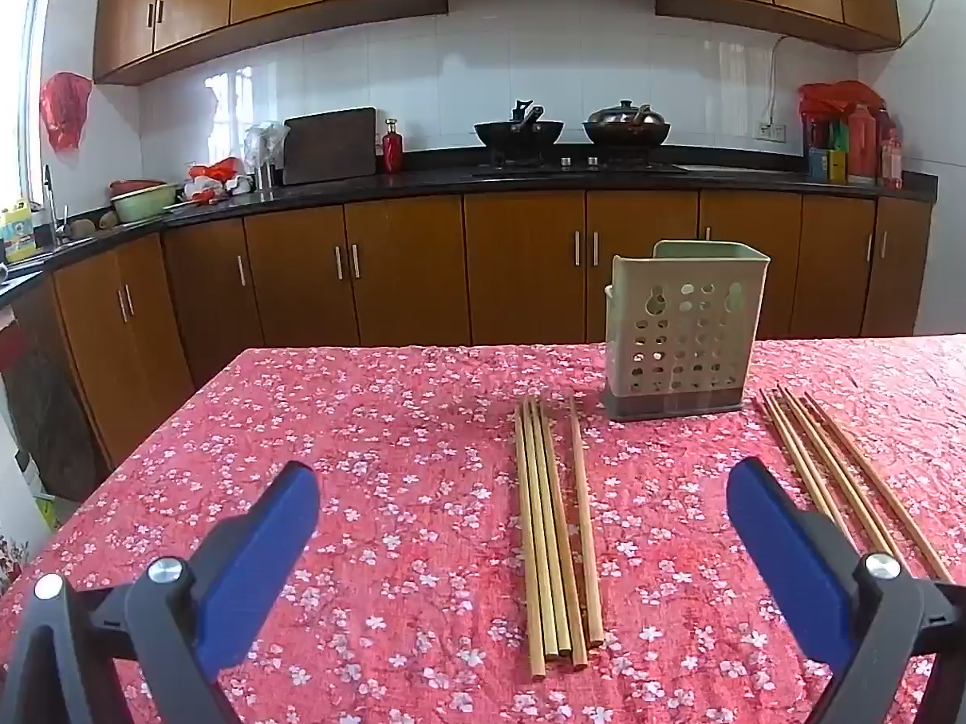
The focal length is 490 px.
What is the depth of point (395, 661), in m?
0.193
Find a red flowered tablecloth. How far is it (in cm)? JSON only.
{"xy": [385, 687], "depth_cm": 17.7}
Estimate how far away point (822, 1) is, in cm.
136.9
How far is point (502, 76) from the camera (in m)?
1.792
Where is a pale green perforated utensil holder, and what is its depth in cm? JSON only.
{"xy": [680, 328], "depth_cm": 37.7}
